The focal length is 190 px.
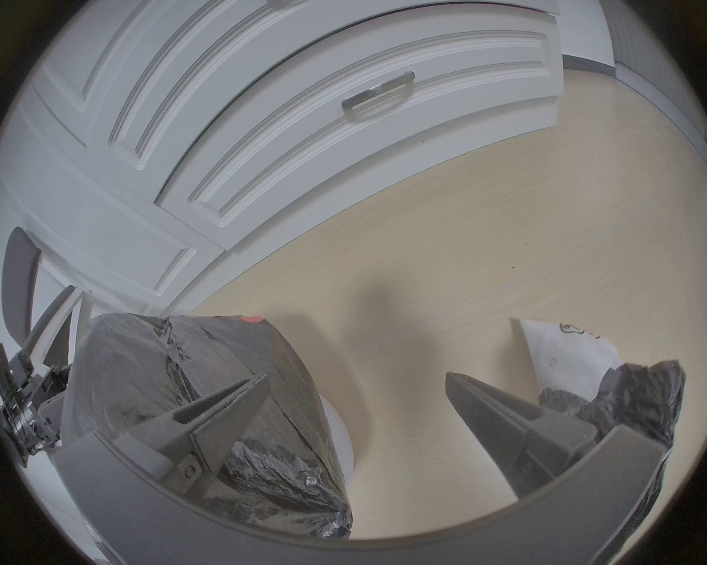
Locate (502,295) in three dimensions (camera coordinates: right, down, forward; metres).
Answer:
(0.169, 0.014, 0.183)

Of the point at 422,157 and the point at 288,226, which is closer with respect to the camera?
the point at 422,157

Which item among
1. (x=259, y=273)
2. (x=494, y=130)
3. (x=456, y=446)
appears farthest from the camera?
(x=259, y=273)

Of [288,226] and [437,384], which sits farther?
[288,226]

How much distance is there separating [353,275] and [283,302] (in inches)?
5.73

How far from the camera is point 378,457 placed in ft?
0.552

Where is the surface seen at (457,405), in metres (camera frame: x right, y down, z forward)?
(0.053, 0.061, 0.079)

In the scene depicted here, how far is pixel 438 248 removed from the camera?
0.800 feet

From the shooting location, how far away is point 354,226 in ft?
1.094

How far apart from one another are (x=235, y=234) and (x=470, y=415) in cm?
42.8

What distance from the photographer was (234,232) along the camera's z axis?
335mm

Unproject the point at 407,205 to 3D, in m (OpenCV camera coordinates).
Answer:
(0.090, -0.129, 0.299)

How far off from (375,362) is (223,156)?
0.359 meters

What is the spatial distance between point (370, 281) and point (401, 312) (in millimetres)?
65

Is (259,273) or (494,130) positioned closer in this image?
(494,130)

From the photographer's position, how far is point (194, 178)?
22.5 cm

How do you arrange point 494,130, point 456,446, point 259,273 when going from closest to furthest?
1. point 456,446
2. point 494,130
3. point 259,273

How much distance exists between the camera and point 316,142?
0.781 ft

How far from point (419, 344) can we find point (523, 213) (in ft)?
0.755

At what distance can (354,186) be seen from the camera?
1.050 ft

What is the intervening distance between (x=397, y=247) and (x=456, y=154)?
0.223 metres

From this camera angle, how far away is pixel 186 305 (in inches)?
20.43

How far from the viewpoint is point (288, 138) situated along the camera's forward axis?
0.733 feet
